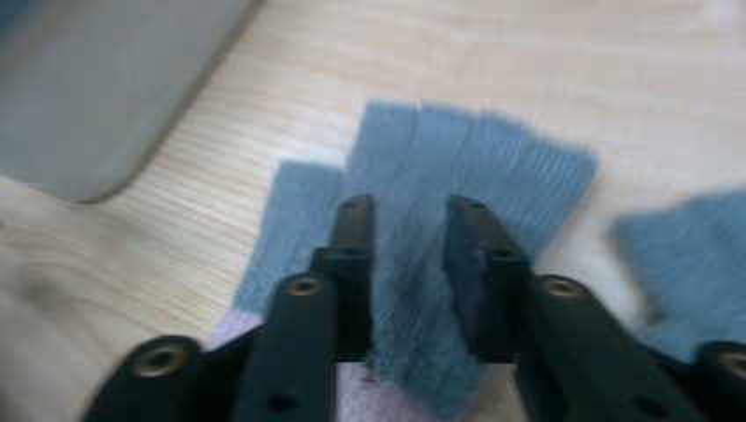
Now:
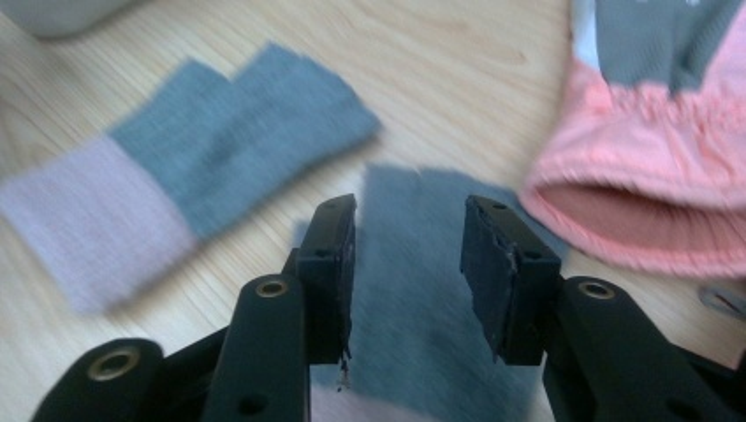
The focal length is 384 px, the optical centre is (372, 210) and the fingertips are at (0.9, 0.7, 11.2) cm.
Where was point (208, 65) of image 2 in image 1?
[312, 162]
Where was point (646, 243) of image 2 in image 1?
out of view
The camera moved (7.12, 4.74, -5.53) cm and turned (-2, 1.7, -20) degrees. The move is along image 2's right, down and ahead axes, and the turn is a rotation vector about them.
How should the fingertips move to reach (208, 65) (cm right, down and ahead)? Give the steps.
Match in image 1: (312, 162)
Lens distortion: small
With the camera's turn undone = (312, 162) rotated by (2, -1.7, 20) degrees = (323, 129)
Shift in x = 323 - 208 = 115 px
Pixels from centre = 323 - 372 = -49 px
Depth = (focal length * move right - pixels from centre * move ahead) / shift = (384 * 7.12 - (-49) * (-5.53)) / 115 = (2734.08 - 270.97) / 115 = 2463.11 / 115 = 21.4 cm
Right of the camera = (x - centre x) * depth / focal length = (208 - 372) * 21.4 / 384 = -9.1 cm
Down from the camera = (y - centre y) * depth / focal length = (65 - 210) * 21.4 / 384 = -8.1 cm
Offset = (right, down, depth) - fingertips = (-9.1, -8.1, 21.4) - (0.9, 0.7, 11.2) = (-10.0, -8.8, 10.2) cm
Would closing now pinch that exact spot? no
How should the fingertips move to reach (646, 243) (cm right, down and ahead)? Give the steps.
Match in image 1: out of view, so can't triangulate
Depth ~ 14.8 cm
Right of the camera = (x - centre x) * depth / focal length = (646 - 372) * 14.8 / 384 = 10.6 cm
Down from the camera = (y - centre y) * depth / focal length = (243 - 210) * 14.8 / 384 = 1.3 cm
Offset = (right, down, depth) - fingertips = (10.6, 1.3, 14.8) - (0.9, 0.7, 11.2) = (9.7, 0.6, 3.6) cm
Would closing now pinch that exact spot? no
